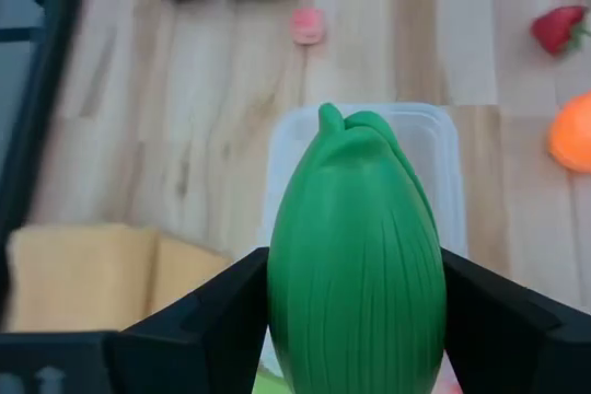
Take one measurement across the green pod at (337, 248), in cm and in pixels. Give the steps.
True span ~ 3.7 cm
Opposite edges: (270, 248), (439, 248)
Apparent span = 439 - 270 = 169 px
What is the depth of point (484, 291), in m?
0.074
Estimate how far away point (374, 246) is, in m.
0.071
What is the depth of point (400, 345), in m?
0.074
